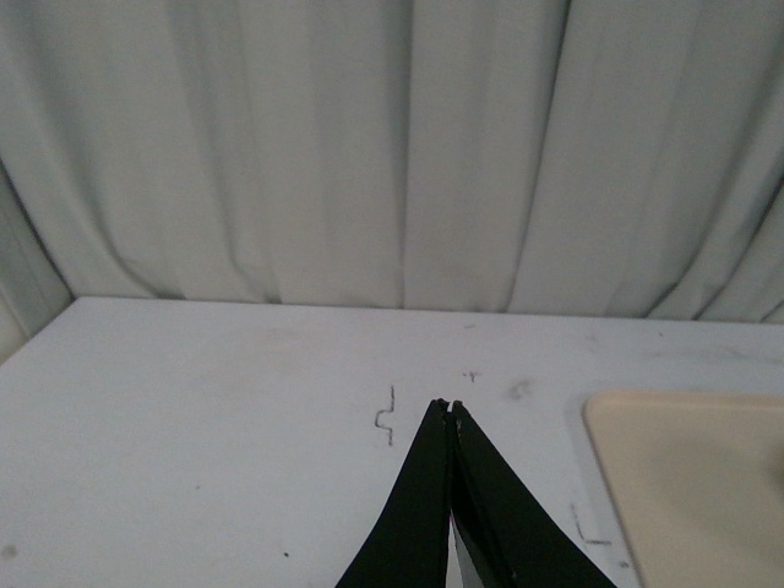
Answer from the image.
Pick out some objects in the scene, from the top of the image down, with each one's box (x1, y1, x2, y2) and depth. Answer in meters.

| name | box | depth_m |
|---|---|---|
| gray curtain | [0, 0, 784, 321] | 0.429 |
| beige tray | [584, 391, 784, 588] | 0.375 |

